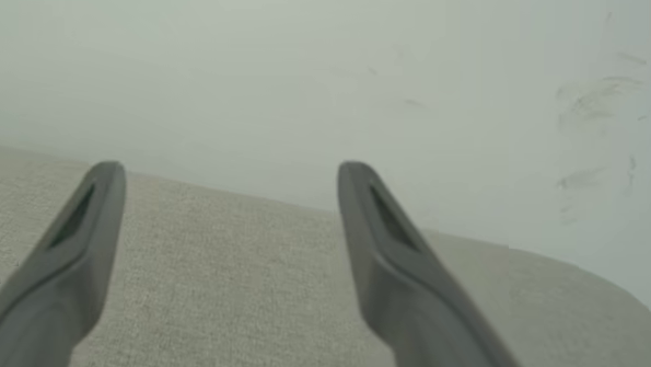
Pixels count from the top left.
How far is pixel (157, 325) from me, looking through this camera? around 30.0 centimetres
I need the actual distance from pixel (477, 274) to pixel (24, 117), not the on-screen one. around 51.8 centimetres
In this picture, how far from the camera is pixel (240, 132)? around 61.7 centimetres
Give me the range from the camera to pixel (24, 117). around 58.7 centimetres
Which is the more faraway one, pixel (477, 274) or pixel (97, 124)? pixel (97, 124)
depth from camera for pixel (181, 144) around 61.7 centimetres
